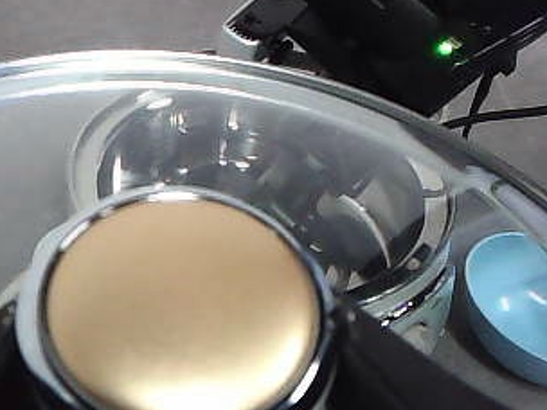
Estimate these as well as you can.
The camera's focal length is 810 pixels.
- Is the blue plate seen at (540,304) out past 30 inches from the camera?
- No
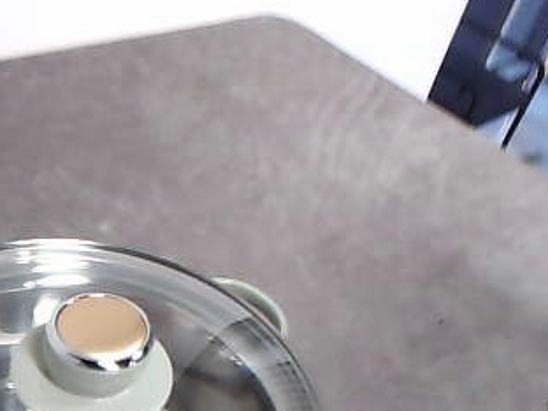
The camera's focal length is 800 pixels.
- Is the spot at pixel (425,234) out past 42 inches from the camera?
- No
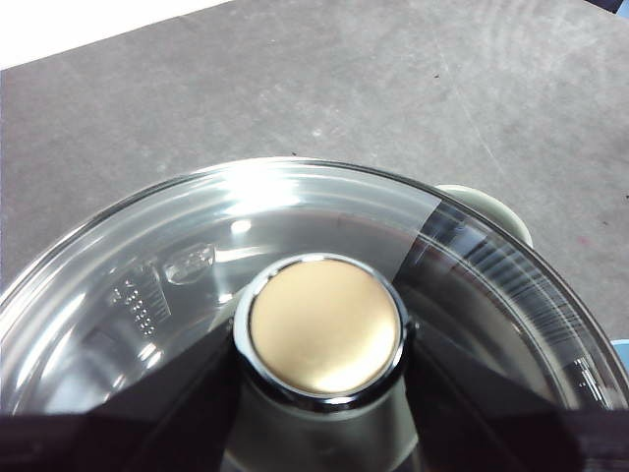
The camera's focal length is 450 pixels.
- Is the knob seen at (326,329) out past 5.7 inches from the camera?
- No
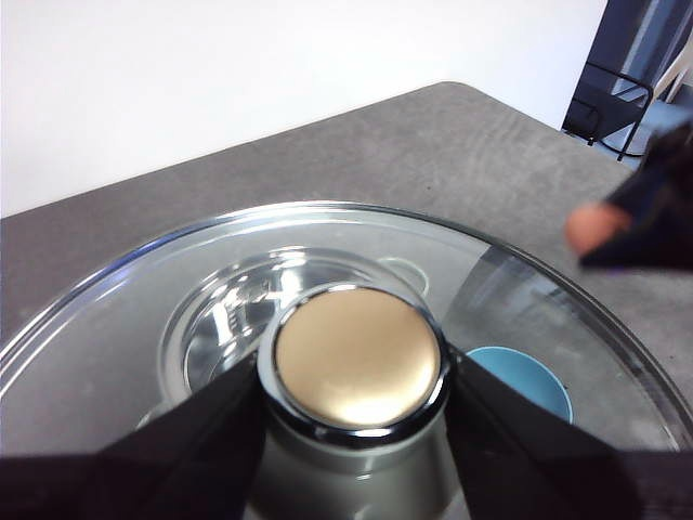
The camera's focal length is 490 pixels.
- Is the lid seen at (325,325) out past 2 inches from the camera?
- Yes
